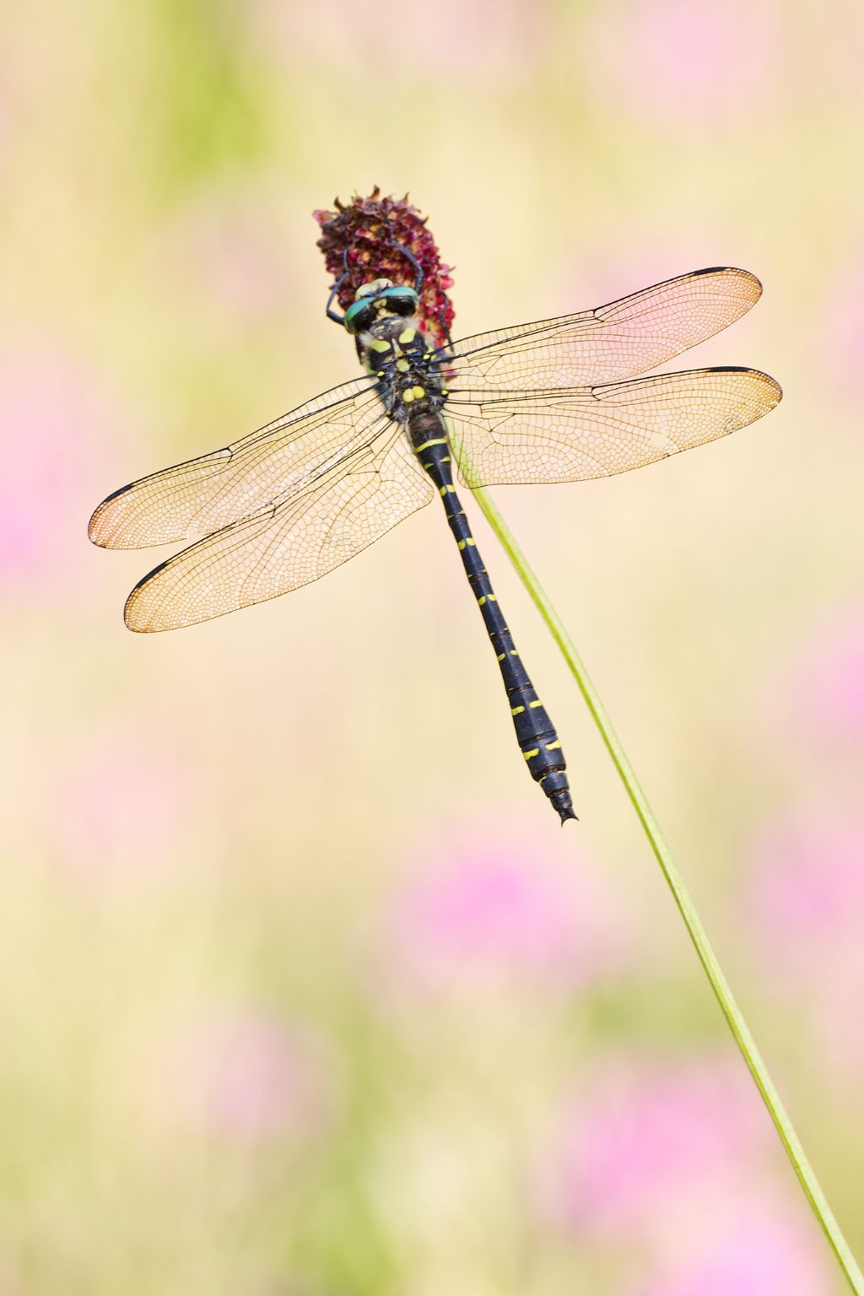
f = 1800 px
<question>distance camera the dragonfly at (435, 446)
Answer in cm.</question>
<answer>23.7</answer>
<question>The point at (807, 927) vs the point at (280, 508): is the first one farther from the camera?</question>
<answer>Yes.</answer>
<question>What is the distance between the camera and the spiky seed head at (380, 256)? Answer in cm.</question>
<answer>20.6</answer>
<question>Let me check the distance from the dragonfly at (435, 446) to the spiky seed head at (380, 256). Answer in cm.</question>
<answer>3.7</answer>
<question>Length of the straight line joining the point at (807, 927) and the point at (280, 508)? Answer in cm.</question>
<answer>12.4</answer>
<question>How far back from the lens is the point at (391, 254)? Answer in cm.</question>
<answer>20.7</answer>
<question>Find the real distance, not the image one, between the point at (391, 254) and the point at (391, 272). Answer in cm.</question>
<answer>0.2</answer>
